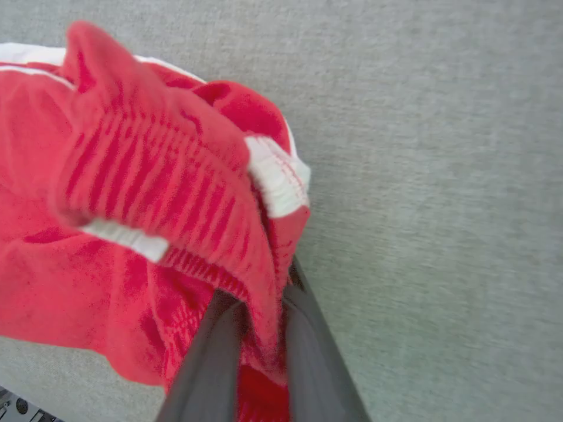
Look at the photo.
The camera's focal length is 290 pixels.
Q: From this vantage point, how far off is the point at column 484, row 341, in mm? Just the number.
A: 109
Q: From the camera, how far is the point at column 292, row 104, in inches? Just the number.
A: 4.7
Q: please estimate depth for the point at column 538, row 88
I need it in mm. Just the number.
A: 109
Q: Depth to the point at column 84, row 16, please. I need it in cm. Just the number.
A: 14.0
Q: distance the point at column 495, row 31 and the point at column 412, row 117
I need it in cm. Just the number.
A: 4.6
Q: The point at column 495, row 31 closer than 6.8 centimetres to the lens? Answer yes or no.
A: no
